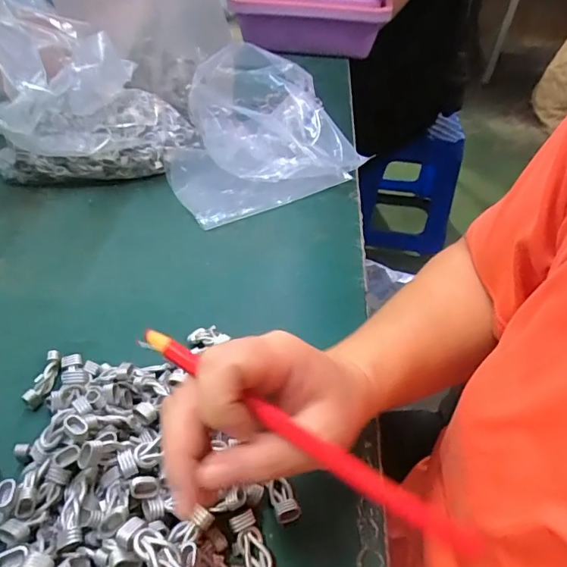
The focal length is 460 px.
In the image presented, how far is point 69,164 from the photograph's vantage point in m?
0.52

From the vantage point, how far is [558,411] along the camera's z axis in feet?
0.64

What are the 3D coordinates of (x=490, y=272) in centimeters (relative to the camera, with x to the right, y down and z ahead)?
(13.3, -0.7, 29.5)

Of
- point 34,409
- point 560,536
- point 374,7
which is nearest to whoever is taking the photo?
point 560,536

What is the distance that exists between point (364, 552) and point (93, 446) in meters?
0.17

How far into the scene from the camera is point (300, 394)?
0.707ft

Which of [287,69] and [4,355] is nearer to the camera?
[4,355]

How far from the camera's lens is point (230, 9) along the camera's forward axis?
737 millimetres

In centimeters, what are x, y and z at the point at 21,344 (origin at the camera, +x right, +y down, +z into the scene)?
(-21.1, 4.9, 37.1)

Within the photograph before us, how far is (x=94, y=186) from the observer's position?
21.25 inches

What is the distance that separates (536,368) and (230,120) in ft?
1.63

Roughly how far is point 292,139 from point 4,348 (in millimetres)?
368

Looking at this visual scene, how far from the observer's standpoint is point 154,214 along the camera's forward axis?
49.8 cm

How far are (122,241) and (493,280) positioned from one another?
1.137ft

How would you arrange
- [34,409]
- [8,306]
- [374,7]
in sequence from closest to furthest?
[34,409], [8,306], [374,7]

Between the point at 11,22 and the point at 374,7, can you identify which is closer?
the point at 11,22

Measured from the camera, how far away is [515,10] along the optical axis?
189.8 centimetres

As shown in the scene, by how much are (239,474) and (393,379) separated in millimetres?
118

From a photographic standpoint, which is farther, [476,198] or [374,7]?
[476,198]

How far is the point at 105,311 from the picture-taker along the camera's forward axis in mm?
401

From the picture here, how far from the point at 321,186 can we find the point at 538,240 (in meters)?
0.32

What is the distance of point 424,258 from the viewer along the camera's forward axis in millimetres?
1484

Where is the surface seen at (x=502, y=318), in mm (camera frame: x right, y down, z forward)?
(140, 23, 294)
